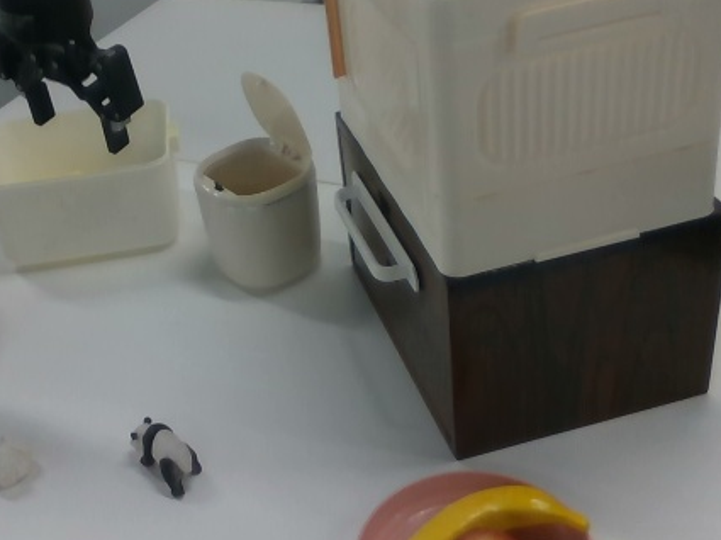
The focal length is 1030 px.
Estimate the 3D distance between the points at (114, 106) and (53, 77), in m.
0.069
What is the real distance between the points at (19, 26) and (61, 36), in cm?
3.4
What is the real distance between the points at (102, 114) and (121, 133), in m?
0.026
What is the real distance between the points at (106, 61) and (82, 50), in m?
0.030
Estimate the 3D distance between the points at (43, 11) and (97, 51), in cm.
5.6
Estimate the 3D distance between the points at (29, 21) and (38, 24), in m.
0.007
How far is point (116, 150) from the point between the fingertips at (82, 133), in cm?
5.0
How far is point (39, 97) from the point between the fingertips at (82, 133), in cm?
5.1
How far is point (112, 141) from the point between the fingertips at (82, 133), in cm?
5.2
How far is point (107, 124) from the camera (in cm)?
88.4
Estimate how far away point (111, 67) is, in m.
0.835
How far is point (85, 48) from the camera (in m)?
0.851
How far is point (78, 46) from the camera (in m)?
0.842
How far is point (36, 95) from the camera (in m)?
0.932
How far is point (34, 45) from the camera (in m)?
0.829
